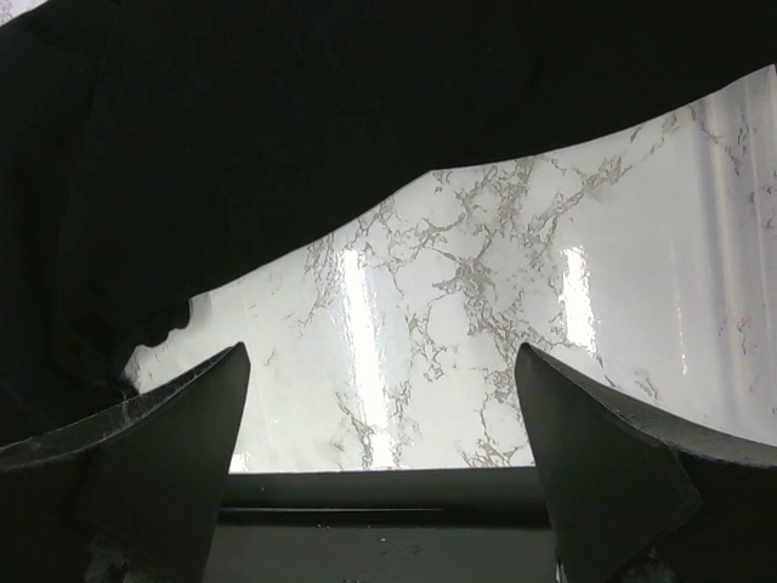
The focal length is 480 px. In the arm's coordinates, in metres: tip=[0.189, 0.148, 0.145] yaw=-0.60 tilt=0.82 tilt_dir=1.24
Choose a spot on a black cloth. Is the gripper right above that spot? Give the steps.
Black cloth: pixel (187, 140)
Where the gripper would land: (446, 308)
Offset right in the image ≈ -0.147 m
Offset up in the image ≈ 0.100 m
Image right, in the arm's axes = (cos(yaw), sin(yaw)) = (cos(-0.60), sin(-0.60)) = (0.825, -0.565)
Image up, in the arm's axes = (-sin(yaw), cos(yaw)) = (0.565, 0.825)
Move = offset right × image right + offset up × image up = -0.147 × (0.825, -0.565) + 0.100 × (0.565, 0.825) = (-0.065, 0.166) m
Goal = tip + move = (0.189, 0.148) + (-0.065, 0.166) = (0.124, 0.314) m
Distance to move = √((-0.065)² + 0.166²) = 0.178 m
Lined up (within 0.02 m)? 0.178 ≥ 0.02, so no
